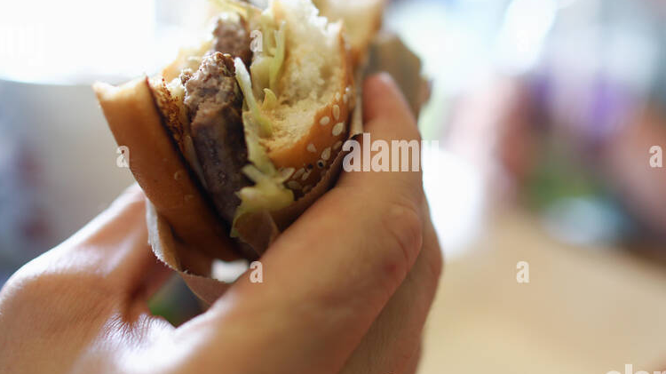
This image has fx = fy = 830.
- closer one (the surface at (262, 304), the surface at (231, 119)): The surface at (262, 304)
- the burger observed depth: 25 cm
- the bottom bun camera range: 25 cm
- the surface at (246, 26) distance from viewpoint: 27 cm
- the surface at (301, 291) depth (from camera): 22 cm
